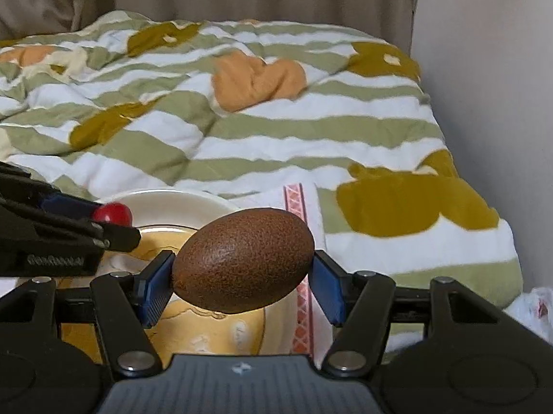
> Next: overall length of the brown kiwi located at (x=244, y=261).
approx. 0.054 meters
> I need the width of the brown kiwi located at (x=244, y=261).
approx. 0.037 meters
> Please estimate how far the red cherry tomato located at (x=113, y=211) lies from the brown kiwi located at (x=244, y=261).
approx. 0.149 meters
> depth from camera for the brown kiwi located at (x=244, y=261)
approx. 0.121 meters
